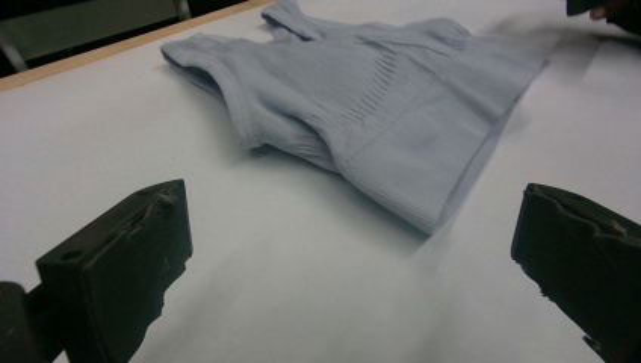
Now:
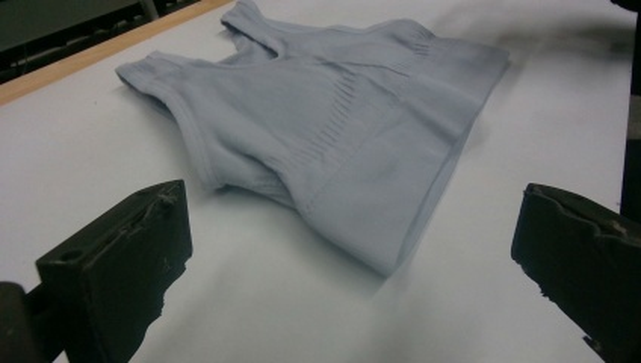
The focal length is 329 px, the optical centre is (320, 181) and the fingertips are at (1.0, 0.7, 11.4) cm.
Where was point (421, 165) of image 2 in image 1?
[460, 140]
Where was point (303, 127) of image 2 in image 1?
[343, 95]
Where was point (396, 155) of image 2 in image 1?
[436, 127]
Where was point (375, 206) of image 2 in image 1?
[415, 170]
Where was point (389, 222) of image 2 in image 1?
[429, 186]
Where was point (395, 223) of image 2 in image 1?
[435, 188]
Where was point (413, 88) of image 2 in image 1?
[454, 68]
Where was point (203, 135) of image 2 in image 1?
[245, 95]
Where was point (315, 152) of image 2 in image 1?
[354, 117]
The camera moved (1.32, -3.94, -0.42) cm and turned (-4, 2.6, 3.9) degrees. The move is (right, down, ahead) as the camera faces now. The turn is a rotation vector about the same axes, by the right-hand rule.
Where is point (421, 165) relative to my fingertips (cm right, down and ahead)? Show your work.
Match in image 1: (460, 140)
Lens distortion: small
With the camera's turn undone = (460, 140) rotated by (4, -2.6, -3.9) degrees = (440, 108)
Shift in y = 108 - 165 = -57 px
Pixels from centre = 108 - 181 = -73 px
Depth = (focal length * move down - pixels from centre * move ahead) / shift = (329 * (-3.94) - (-73) * (-0.42)) / (-57) = (-1296.26 - 30.66) / (-57) = -1326.92 / (-57) = 23.3 cm
Right of the camera = (x - centre x) * depth / focal length = (421 - 320) * 23.3 / 329 = 7.2 cm
Down from the camera = (y - centre y) * depth / focal length = (165 - 181) * 23.3 / 329 = -1.1 cm
From the fingertips = (right, down, depth) - fingertips = (7.2, -1.1, 23.3) - (1.0, 0.7, 11.4) = (6.2, -1.8, 11.9) cm
Between the fingers? no
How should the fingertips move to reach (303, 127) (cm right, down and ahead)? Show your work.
Match in image 1: (343, 95)
Lens distortion: small
With the camera's turn undone = (343, 95) rotated by (4, -2.6, -3.9) degrees = (322, 69)
Shift in y = 69 - 127 = -58 px
Pixels from centre = 69 - 181 = -112 px
Depth = (focal length * move down - pixels from centre * move ahead) / shift = (329 * (-3.94) - (-112) * (-0.42)) / (-58) = (-1296.26 - 47.04) / (-58) = -1343.3 / (-58) = 23.2 cm
Right of the camera = (x - centre x) * depth / focal length = (303 - 320) * 23.2 / 329 = -1.2 cm
Down from the camera = (y - centre y) * depth / focal length = (127 - 181) * 23.2 / 329 = -3.8 cm
From the fingertips = (right, down, depth) - fingertips = (-1.2, -3.8, 23.2) - (1.0, 0.7, 11.4) = (-2.2, -4.5, 11.8) cm
Between the fingers? no
